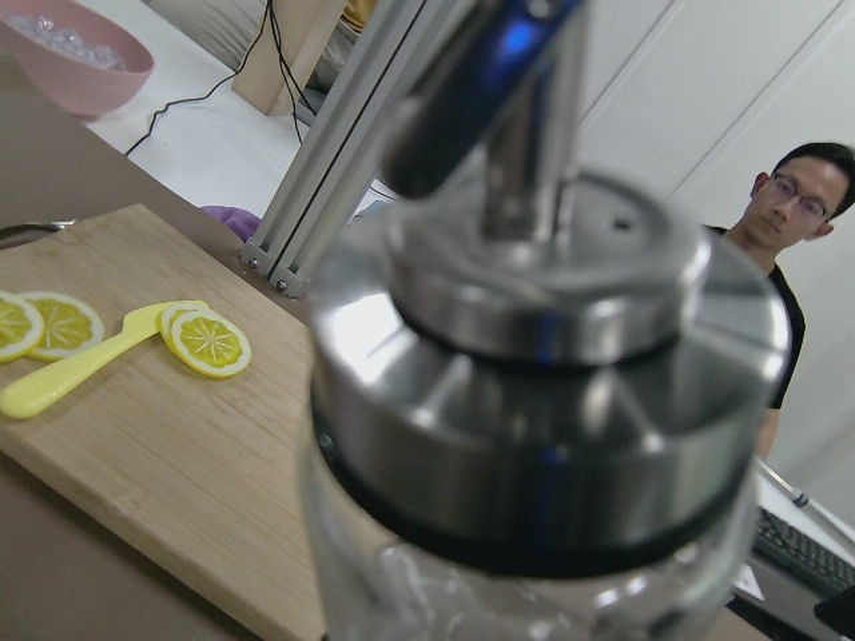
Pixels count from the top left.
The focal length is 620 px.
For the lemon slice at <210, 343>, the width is 0.058 meters.
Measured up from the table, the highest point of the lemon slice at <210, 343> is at 0.030 meters.
